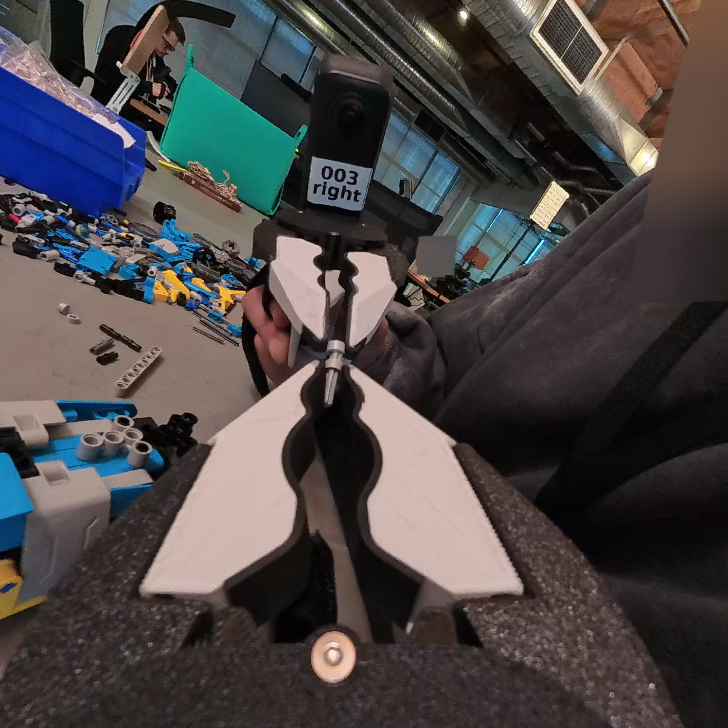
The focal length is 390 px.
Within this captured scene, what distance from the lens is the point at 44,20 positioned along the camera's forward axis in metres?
4.74

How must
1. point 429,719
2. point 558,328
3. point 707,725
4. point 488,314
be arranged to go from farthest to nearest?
1. point 488,314
2. point 558,328
3. point 707,725
4. point 429,719

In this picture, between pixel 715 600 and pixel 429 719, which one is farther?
pixel 715 600

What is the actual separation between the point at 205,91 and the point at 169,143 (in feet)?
0.62

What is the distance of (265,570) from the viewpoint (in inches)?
2.45

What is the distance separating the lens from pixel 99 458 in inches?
5.69

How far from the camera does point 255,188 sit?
1.41 m

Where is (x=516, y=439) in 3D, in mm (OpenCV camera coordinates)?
(110, 58, 289)

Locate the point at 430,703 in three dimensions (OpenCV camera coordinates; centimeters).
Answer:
(0.8, 4.1, 4.4)

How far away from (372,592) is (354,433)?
4.1 cm

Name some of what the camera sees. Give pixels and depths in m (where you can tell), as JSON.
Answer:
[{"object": "small silver pin", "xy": [333, 357]}, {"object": "grey table", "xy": [24, 340], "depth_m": 0.236}]

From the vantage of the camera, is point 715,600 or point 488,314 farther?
point 488,314

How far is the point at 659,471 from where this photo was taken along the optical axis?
0.649 ft

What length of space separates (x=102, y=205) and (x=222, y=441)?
0.52m

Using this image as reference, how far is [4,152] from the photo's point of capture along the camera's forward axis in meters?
0.42

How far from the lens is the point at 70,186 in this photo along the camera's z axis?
455 millimetres

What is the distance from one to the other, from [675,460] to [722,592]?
5.8cm

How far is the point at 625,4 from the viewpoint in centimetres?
366.1
